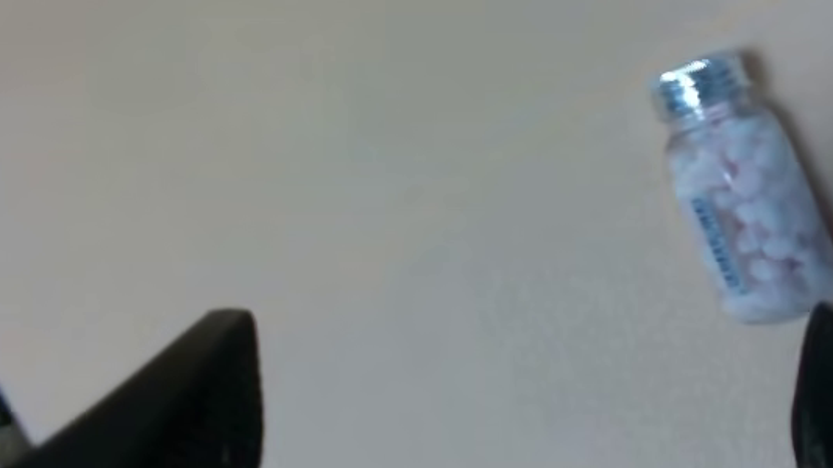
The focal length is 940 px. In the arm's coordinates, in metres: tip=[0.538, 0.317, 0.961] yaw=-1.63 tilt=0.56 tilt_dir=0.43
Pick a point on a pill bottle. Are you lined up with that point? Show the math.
Pill bottle: at (738, 189)
Going straight down, the gripper lands at: (673, 277)
Gap right in the image ≈ 0.022 m
Gap up in the image ≈ 0.027 m
Image right, in the arm's axes = (cos(yaw), sin(yaw)) = (cos(-1.63), sin(-1.63)) = (-0.059, -0.998)
Image up, in the arm's axes = (-sin(yaw), cos(yaw)) = (0.998, -0.059)
Move = gap right · image right + gap up · image up = 0.022 · (-0.059, -0.998) + 0.027 · (0.998, -0.059) = (0.026, -0.024) m
New position = tip + move = (0.538, 0.317) + (0.026, -0.024) = (0.564, 0.293) m
Distance to move = √(0.026² + (-0.024)²) = 0.035 m
Lined up (within 0.02 m)? 0.035 ≥ 0.02, so no
